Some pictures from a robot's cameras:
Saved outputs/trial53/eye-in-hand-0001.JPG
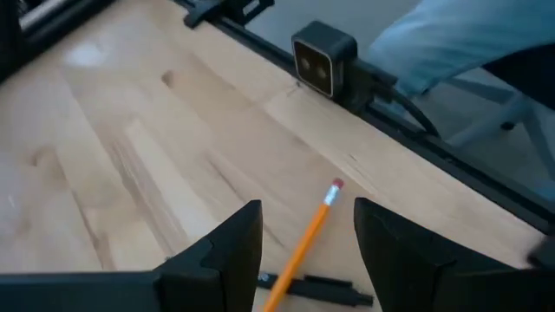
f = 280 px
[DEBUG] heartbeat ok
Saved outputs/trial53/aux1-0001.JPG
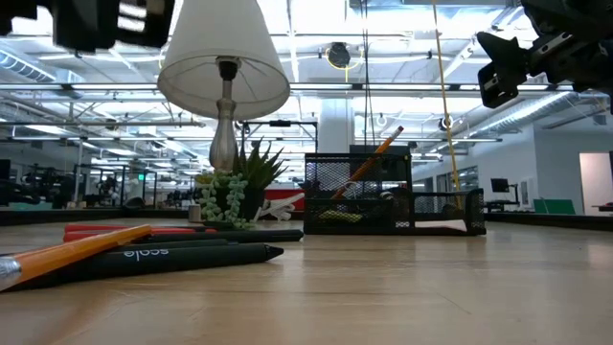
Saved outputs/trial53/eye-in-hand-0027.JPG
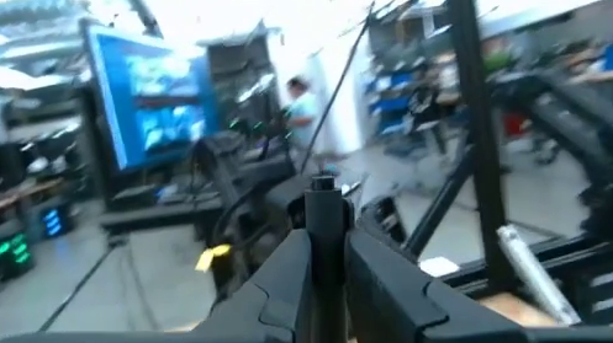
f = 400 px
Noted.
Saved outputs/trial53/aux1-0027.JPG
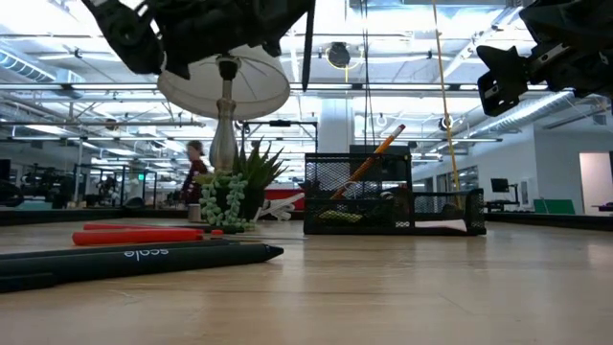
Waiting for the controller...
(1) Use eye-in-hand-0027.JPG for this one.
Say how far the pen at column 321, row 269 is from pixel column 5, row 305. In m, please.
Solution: 4.196 metres
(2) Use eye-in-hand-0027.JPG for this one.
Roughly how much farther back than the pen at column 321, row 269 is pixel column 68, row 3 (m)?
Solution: 3.895 metres
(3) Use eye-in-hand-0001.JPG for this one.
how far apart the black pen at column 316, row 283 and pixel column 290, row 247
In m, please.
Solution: 0.029 metres
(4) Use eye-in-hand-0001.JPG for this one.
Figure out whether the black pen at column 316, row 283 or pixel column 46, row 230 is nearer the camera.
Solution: The black pen at column 316, row 283
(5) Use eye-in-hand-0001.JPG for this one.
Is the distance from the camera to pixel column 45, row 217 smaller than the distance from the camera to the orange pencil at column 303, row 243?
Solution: No
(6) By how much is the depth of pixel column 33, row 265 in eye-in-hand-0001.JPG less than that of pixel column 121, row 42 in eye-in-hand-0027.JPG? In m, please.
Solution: 0.881 metres
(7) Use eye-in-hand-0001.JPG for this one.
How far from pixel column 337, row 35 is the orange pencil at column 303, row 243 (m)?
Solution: 0.144 metres
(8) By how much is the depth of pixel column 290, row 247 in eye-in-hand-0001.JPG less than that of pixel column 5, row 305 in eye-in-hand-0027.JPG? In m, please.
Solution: 3.041 metres
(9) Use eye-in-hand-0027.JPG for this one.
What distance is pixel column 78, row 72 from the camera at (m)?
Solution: 4.900 metres
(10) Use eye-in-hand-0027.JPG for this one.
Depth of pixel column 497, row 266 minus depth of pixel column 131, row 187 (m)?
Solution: -0.529 metres
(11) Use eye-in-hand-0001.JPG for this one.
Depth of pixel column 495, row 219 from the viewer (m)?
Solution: 0.163 metres
